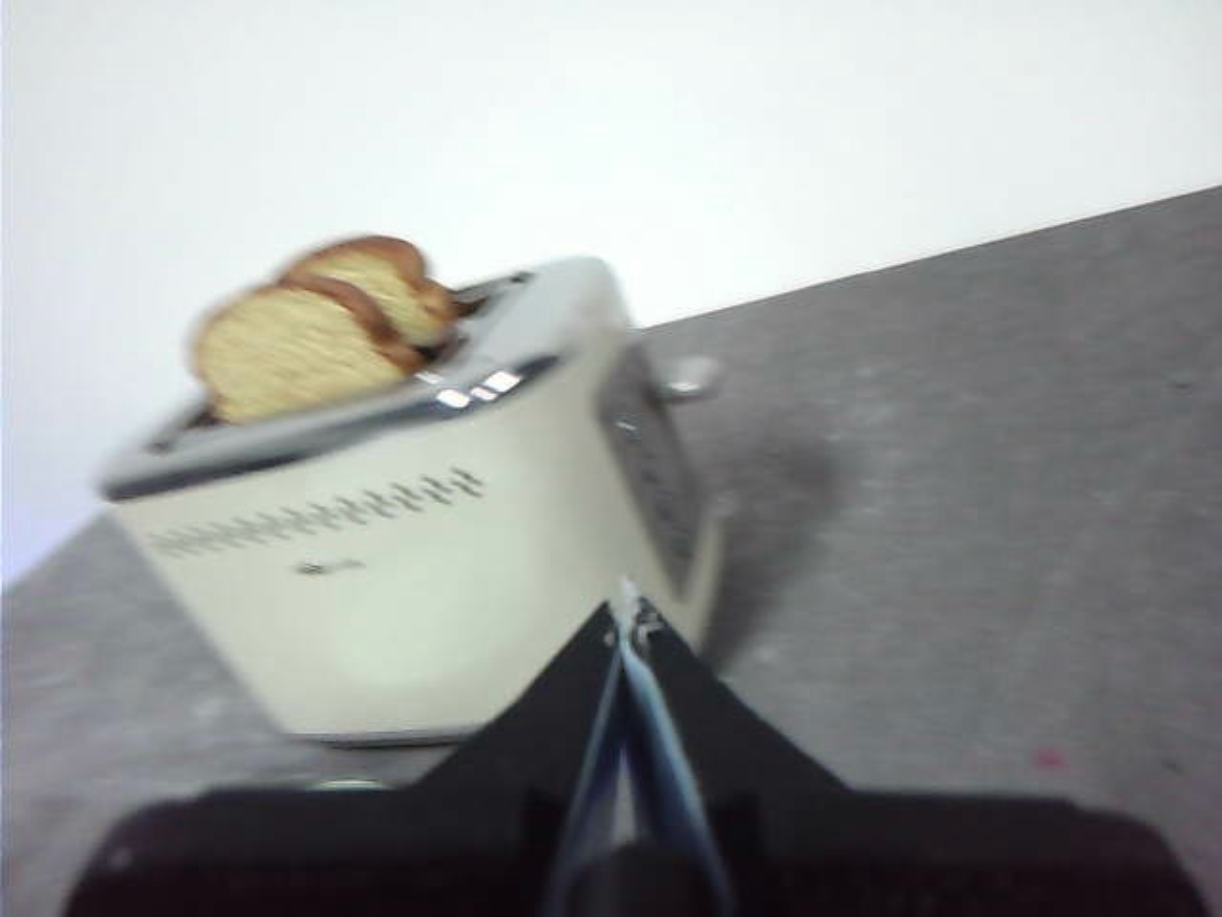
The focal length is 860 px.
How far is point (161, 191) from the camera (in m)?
0.825
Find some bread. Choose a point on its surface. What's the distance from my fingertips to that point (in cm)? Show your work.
Where the fingertips would meet: pixel (625, 621), depth ≈ 13.4 cm
Bread: pixel (287, 354), depth ≈ 36.0 cm
Ahead = object depth - fingertip depth = 36.0 - 13.4 = 22.6 cm
Right of the fingertips ≈ -14.1 cm
Down from the fingertips ≈ -6.8 cm
Total distance = √(ahead² + right² + down²) = √(22.6² + (-14.1)² + (-6.8)²) = 27.5 cm
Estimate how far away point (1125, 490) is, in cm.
40.7
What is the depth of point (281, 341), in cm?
35.9
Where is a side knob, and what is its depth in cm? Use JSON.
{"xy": [686, 377], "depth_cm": 39.2}
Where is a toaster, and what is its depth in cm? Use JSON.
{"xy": [422, 575], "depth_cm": 35.2}
